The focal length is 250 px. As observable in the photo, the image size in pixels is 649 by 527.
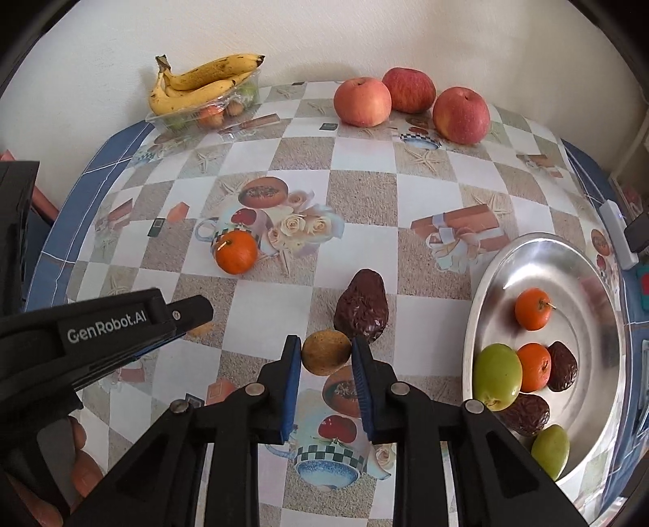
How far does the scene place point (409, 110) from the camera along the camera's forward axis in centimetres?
27.2

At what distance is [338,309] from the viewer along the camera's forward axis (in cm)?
16.1

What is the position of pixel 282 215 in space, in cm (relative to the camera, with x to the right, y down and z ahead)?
(-3.7, -5.9, 22.4)

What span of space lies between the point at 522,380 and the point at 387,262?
148 millimetres

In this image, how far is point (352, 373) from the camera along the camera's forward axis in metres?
0.17

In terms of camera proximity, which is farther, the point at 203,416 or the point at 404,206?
the point at 404,206

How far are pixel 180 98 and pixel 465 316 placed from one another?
0.46 meters

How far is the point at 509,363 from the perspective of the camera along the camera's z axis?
0.413 feet

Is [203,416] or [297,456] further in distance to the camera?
[297,456]

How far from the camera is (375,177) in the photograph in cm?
22.7

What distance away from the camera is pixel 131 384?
6.77 inches

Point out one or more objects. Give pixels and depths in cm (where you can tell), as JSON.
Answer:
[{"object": "orange", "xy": [236, 256], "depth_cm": 18.5}, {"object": "silver plate", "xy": [568, 276]}]

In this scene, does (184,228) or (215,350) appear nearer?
(215,350)

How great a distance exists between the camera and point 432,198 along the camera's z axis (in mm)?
213

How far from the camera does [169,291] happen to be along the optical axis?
0.21 m

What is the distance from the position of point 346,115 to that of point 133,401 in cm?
38.7

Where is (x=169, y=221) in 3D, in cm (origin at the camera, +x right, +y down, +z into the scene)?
(-17.3, -6.5, 23.8)

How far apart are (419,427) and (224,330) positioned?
16.8cm
